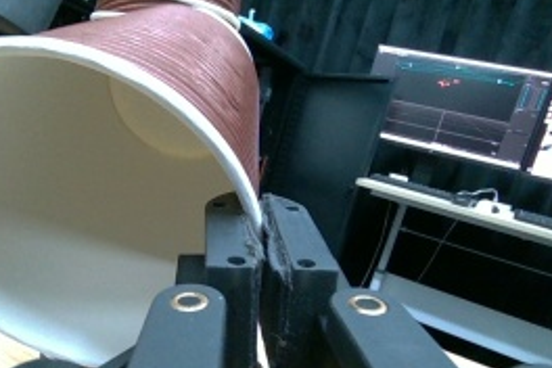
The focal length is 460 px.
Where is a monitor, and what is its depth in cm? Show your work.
Location: (465, 107)
Endpoints: (449, 154), (465, 59)
Size in the image = √((465 - 449)² + (154 - 59)²) = 96 px
Physical size ≈ 34.8 cm
Depth = focal length · physical size / size in the image = 460 · 34.8 / 96 = 166.7 cm
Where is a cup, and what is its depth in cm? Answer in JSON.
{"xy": [70, 136], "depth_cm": 14.3}
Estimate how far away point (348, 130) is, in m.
1.714
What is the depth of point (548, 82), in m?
1.545
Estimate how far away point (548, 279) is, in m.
1.609
